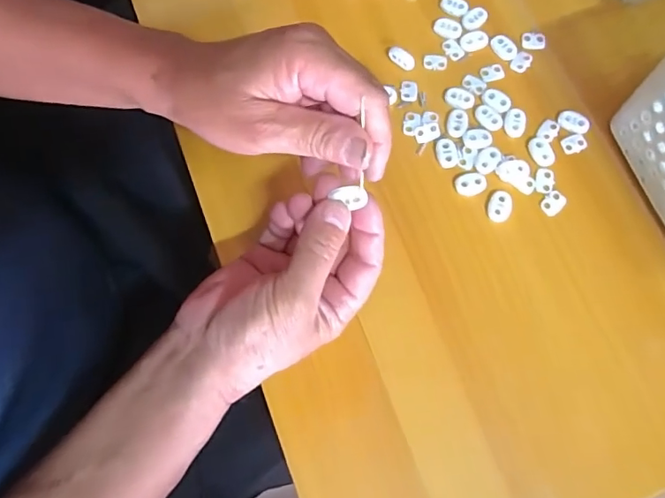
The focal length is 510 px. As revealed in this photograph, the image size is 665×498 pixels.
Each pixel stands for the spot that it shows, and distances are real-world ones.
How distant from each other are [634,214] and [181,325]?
0.323 m

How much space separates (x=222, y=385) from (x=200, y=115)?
14.0 centimetres

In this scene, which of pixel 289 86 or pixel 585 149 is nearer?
pixel 289 86

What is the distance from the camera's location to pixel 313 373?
0.394 metres

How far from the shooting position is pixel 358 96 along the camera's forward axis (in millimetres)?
243

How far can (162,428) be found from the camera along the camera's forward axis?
27.2 cm

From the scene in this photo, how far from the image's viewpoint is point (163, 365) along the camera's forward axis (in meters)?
0.282

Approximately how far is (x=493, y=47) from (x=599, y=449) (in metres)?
0.291

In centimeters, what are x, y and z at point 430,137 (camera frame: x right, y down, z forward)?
(7.4, -8.4, 37.4)

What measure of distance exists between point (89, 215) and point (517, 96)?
13.91 inches

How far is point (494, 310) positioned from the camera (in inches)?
13.87

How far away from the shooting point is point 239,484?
426 millimetres

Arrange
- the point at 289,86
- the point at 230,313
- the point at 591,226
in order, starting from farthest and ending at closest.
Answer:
1. the point at 591,226
2. the point at 230,313
3. the point at 289,86

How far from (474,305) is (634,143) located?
0.160 meters

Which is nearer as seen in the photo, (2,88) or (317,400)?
(2,88)

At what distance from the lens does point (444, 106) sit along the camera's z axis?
37.9 centimetres

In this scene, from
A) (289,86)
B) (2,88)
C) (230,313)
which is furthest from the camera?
(2,88)

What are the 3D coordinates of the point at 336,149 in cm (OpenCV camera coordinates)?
(0.2, -5.1, 25.6)

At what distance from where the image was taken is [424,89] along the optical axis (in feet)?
1.256

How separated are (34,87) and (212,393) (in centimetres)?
21.7

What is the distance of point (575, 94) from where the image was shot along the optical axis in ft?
1.259

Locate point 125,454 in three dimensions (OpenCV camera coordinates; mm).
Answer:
(-105, 103, 274)
